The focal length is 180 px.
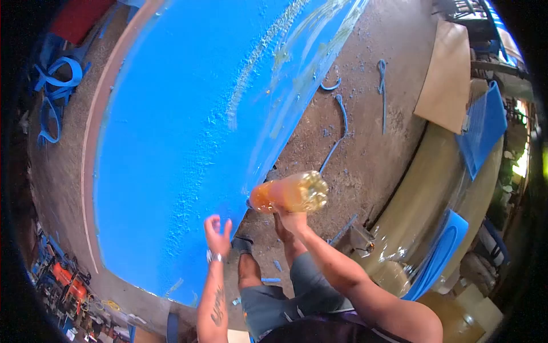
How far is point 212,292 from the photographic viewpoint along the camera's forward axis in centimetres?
33.1

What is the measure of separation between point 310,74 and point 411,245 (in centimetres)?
135.9

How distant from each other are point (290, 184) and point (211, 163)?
27.0 centimetres

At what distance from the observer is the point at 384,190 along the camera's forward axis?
3.932ft

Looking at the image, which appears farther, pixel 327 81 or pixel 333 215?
pixel 333 215

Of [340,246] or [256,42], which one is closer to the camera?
[256,42]

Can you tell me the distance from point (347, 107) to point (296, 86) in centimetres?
59.2

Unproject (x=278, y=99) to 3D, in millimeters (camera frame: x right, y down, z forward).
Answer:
(5, -208, 483)

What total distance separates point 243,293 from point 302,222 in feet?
1.417

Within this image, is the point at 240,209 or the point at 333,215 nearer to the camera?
the point at 240,209

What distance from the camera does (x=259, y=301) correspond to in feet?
1.624

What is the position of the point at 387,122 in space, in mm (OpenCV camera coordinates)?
(784, -339, 1029)

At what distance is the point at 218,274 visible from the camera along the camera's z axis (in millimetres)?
377

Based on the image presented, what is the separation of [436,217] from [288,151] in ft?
3.982

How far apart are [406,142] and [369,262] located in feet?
3.355

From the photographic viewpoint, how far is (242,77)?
0.434 meters

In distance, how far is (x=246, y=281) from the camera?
64.1 centimetres

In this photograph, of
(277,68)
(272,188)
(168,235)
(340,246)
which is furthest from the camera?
(340,246)

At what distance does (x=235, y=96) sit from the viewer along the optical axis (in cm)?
44.9

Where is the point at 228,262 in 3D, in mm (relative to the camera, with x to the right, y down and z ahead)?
(-340, 641, 1075)

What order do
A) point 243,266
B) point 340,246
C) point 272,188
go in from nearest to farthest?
point 272,188, point 243,266, point 340,246

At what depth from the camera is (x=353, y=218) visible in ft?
4.003

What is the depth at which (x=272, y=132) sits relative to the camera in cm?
51.1
